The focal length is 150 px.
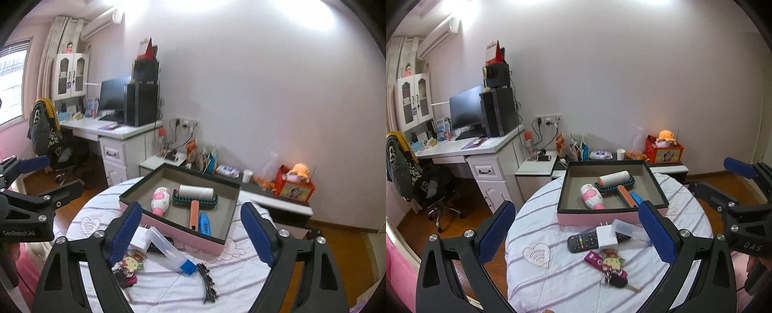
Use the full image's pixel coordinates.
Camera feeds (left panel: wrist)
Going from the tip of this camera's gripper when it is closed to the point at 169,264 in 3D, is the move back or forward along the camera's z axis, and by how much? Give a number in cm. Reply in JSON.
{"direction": "forward", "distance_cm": 12.2}

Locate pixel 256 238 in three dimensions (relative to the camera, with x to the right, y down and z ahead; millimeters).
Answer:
(44, 48, 83)

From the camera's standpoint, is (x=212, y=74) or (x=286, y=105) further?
(x=212, y=74)

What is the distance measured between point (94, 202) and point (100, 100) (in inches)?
59.92

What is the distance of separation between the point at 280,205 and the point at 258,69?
1.034 metres

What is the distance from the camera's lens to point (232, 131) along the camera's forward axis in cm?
115.8

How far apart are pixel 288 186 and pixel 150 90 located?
133.2 centimetres

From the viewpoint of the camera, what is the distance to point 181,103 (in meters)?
1.242

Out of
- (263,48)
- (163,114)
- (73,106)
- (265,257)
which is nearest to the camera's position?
(265,257)

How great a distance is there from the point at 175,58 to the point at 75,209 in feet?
5.693

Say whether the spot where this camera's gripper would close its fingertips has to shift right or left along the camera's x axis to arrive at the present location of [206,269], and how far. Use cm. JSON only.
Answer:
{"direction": "right", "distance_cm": 3.1}

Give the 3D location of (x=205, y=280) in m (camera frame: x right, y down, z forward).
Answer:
(0.029, 0.221, 0.218)

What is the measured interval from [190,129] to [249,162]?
1.926 feet

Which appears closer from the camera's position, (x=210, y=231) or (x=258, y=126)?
(x=210, y=231)

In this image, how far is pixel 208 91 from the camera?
111.2 cm

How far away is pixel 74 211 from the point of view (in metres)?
1.074

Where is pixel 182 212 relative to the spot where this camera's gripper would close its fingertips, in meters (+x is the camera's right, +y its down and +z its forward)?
(-0.024, 0.093, 0.263)

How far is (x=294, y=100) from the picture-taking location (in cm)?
85.1

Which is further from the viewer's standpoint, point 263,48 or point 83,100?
point 83,100

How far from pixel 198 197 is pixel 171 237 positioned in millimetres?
145

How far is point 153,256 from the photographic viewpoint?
0.266 metres

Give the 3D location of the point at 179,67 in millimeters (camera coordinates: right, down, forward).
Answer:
(-90, -853, 1108)

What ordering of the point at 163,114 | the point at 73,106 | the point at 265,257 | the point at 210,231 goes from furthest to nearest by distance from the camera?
the point at 73,106, the point at 163,114, the point at 210,231, the point at 265,257

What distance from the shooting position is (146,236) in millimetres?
272

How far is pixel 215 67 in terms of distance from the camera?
1003 millimetres

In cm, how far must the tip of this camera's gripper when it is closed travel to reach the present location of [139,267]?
21.7

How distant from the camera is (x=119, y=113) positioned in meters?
1.435
